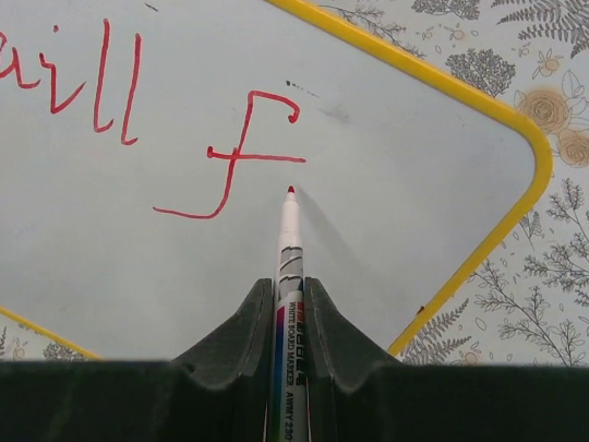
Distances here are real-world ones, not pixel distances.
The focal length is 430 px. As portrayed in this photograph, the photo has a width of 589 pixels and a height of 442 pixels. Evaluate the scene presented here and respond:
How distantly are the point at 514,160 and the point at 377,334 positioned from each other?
113mm

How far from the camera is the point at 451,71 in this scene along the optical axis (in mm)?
370

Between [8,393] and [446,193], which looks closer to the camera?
[8,393]

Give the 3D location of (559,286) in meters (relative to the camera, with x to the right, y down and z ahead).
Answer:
(0.198, 0.049, 0.318)

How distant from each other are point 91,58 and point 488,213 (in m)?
0.19

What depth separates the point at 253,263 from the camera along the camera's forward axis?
0.753 ft

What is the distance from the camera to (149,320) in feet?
0.88

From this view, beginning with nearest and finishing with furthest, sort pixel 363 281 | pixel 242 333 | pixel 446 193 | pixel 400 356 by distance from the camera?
pixel 242 333, pixel 446 193, pixel 363 281, pixel 400 356

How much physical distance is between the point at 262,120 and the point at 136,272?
125 mm

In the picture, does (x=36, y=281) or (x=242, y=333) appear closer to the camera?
(x=242, y=333)

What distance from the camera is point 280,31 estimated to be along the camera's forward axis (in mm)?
174

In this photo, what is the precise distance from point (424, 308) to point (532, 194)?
7.6 cm

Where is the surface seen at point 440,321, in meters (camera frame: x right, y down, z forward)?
(0.110, 0.076, 0.322)

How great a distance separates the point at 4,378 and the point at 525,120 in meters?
0.18

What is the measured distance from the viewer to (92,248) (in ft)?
0.83

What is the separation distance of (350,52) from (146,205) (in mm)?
130

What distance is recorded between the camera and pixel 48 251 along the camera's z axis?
26.2 cm

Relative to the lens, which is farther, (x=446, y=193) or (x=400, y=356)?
(x=400, y=356)

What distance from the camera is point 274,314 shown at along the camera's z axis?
5.03 inches

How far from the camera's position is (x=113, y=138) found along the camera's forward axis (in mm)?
215

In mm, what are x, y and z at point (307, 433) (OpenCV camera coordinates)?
(3, 49, 98)

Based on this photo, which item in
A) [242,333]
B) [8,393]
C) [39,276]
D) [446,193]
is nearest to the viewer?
[8,393]

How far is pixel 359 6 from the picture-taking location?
398 millimetres
